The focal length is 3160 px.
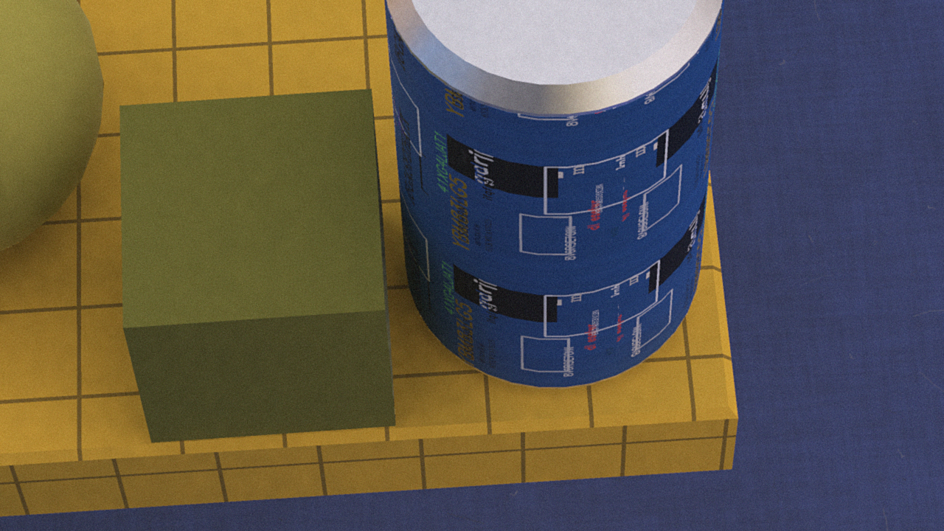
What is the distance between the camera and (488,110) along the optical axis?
23.52 inches

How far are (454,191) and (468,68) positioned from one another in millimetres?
43

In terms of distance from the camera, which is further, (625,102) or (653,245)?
(653,245)

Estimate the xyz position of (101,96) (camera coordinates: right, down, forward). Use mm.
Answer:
(-82, -37, 697)

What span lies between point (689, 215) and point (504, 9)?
0.260 feet

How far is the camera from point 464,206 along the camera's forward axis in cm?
63.5

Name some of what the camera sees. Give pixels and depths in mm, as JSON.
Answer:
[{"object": "can", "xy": [553, 176], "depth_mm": 613}]

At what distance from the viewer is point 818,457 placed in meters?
1.404

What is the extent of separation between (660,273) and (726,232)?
31.48 inches

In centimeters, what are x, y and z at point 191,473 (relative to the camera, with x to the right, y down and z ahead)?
(-6.2, 4.6, 70.3)

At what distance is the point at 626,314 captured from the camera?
67.1cm

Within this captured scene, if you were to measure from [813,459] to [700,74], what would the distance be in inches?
31.91

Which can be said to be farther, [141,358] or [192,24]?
[192,24]

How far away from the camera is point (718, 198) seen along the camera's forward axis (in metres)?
1.470

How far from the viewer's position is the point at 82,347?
705mm

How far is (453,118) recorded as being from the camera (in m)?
0.607

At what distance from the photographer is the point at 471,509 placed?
1395 millimetres
